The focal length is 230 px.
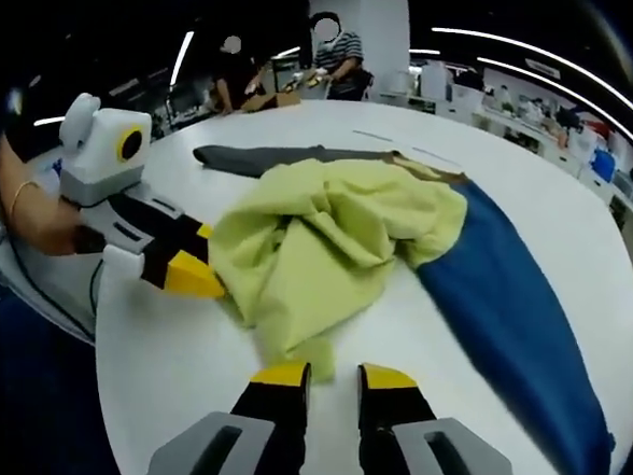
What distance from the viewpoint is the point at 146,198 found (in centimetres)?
15.8

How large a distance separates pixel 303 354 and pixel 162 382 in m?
0.104

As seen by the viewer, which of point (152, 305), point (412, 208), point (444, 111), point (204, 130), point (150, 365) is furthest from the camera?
point (444, 111)

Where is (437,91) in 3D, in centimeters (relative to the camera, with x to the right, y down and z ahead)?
(119.3, -153.6, 173.5)

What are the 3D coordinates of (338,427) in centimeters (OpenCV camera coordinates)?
(1.0, 9.6, 8.7)

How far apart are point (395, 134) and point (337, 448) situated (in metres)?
0.583

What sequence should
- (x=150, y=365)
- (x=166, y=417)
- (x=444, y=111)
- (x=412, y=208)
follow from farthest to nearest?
(x=444, y=111) → (x=412, y=208) → (x=150, y=365) → (x=166, y=417)

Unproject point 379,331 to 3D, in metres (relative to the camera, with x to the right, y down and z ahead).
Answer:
(0.039, 0.058, 0.130)

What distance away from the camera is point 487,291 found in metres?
0.135

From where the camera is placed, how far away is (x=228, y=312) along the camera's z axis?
15.0cm

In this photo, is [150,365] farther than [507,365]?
Yes

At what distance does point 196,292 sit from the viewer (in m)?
0.134

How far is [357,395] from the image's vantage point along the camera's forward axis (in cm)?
10.0

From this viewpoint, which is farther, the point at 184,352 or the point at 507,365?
the point at 184,352

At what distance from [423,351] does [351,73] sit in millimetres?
1800

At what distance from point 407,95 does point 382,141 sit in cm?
224.7

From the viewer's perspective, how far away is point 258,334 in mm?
134

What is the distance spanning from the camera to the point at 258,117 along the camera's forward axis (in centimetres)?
91.9

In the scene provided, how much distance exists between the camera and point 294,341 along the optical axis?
0.115m

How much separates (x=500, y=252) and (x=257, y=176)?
0.331m

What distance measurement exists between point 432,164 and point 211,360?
1.312 ft

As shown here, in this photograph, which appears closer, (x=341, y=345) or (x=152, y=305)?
(x=341, y=345)

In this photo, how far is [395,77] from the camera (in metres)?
1.989
